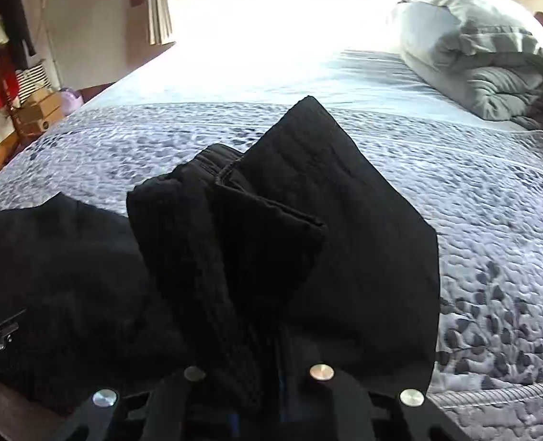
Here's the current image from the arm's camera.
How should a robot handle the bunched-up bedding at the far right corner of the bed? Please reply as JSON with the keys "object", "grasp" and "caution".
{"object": "bunched-up pale duvet", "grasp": "pinch a raised fold or a loose edge and lift slowly", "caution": "it is soft and bulky, so avoid dragging the bed cover along with it"}
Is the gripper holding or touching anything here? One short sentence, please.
Black material fills the bottom centre, but I can't clearly tell whether the gripper is holding it.
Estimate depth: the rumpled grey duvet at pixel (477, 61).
approximately 66.2 centimetres
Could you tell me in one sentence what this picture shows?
Black fabric items lie on a bed with a grey-and-white patterned cover, with a bunched-up pale duvet at the far right and some household clutter at the far left.
